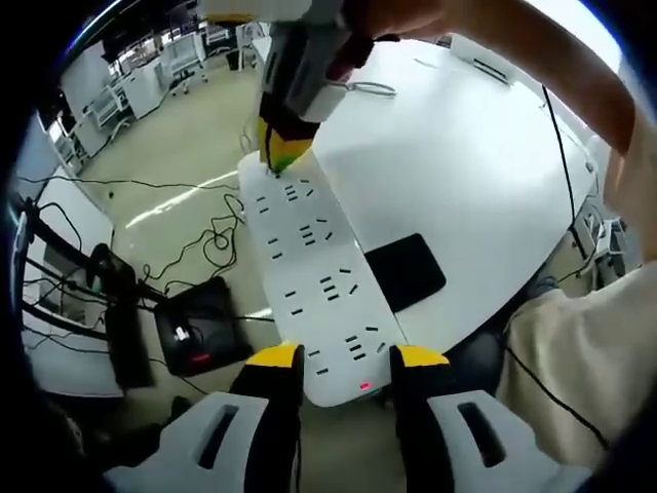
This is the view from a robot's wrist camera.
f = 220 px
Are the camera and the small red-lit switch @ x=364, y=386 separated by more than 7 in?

no

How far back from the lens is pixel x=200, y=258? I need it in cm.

Its depth is about 90.0 cm.

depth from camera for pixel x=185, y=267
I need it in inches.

The camera is 34.4 in from pixel x=185, y=267.

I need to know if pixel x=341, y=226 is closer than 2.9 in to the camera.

no

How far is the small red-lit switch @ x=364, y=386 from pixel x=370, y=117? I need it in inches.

roughly 11.5 in

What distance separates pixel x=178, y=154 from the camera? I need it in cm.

Roughly 122.3 cm from the viewpoint.

